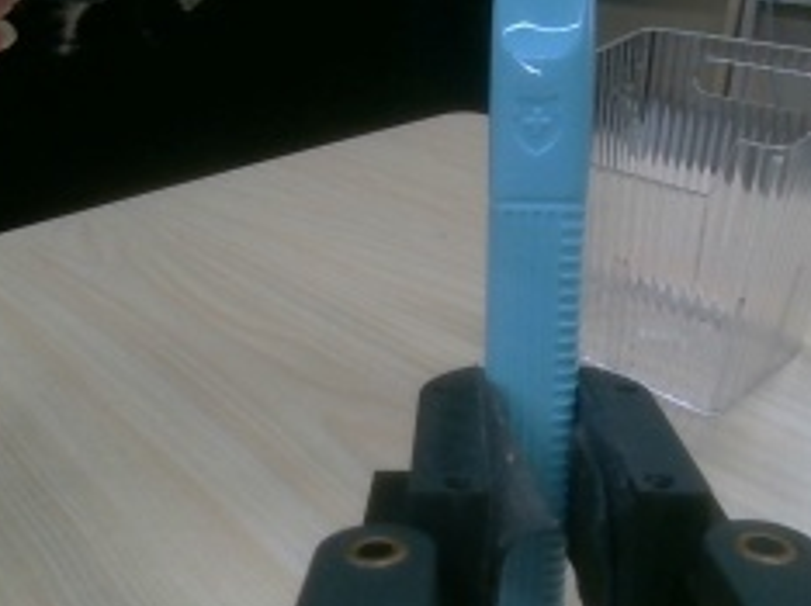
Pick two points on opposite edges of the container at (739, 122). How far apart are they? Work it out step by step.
True span ≈ 14.7 cm
Opposite edges: (699, 410), (751, 43)
Apparent span = √((751 − 699)² + (410 − 43)²) = 371 px
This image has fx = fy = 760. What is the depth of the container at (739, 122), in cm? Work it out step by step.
Distance = focal length × true span / apparent span = 760 × 14.7 / 371 = 30.1 cm
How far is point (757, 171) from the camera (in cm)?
22.6
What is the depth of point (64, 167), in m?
0.679
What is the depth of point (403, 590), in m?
0.062
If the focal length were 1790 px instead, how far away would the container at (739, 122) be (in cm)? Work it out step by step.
Distance = focal length × true span / apparent span = 1790 × 14.7 / 371 = 70.9 cm
